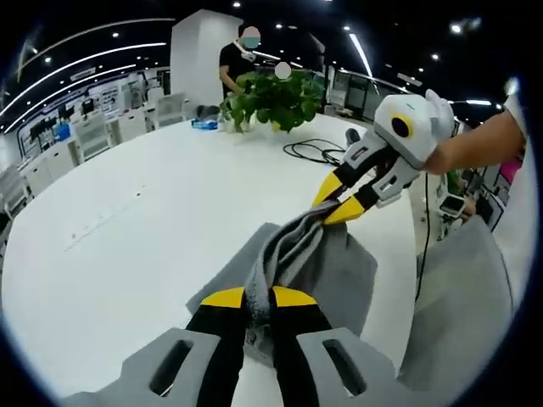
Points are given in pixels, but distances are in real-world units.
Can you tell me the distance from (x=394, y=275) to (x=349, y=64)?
677.2 cm

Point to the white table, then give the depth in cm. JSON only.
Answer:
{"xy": [127, 220], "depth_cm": 28.1}

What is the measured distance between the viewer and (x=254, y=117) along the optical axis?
2.250 ft

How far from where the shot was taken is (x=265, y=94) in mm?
538

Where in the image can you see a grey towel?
(327, 267)

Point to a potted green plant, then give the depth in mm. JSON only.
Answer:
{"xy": [271, 97], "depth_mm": 544}

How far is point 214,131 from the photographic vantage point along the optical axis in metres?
0.75

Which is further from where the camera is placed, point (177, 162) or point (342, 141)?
point (342, 141)

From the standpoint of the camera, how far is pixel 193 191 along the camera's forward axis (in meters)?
0.38

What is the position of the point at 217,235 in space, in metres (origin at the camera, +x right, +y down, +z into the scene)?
(-0.081, 0.047, 0.286)

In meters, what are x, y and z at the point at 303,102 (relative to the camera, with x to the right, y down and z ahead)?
(0.127, -0.368, 0.550)

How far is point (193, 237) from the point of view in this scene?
0.28 m

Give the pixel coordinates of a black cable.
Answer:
(307, 153)

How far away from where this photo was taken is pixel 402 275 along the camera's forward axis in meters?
0.24

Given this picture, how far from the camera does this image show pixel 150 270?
0.21 metres

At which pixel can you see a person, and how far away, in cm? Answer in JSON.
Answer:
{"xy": [237, 64], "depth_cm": 118.3}

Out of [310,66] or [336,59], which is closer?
[310,66]

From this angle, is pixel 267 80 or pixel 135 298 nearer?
pixel 135 298

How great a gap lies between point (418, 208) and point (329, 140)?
2304 millimetres

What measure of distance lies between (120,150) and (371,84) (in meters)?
7.01

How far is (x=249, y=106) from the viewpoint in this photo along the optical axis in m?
0.56

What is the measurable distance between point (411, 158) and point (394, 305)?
213 mm
